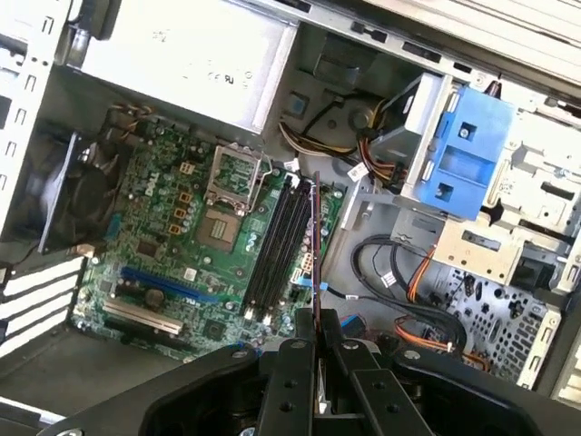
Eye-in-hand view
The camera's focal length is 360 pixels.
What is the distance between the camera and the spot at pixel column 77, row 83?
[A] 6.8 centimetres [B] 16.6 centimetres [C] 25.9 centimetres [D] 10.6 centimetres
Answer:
[C] 25.9 centimetres
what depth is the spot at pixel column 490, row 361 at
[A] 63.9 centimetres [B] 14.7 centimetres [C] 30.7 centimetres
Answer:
[C] 30.7 centimetres
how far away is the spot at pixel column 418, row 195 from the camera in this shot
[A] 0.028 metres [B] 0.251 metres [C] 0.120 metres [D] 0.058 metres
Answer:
[B] 0.251 metres
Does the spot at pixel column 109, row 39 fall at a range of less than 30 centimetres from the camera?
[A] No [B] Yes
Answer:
[B] Yes
